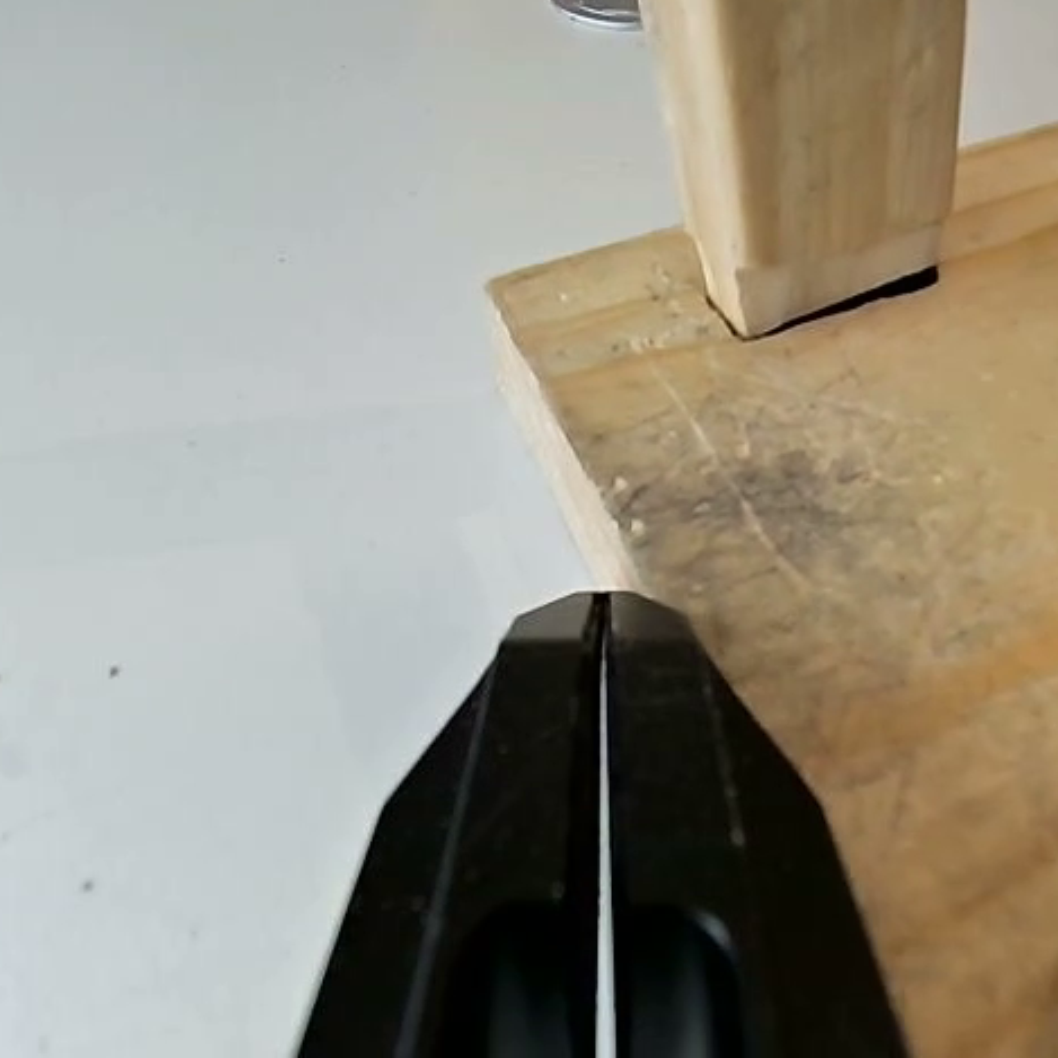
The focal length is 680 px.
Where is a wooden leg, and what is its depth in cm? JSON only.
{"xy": [813, 86], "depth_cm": 10.7}
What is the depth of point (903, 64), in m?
0.108
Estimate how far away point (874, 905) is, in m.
0.079
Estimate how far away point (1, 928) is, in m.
0.091
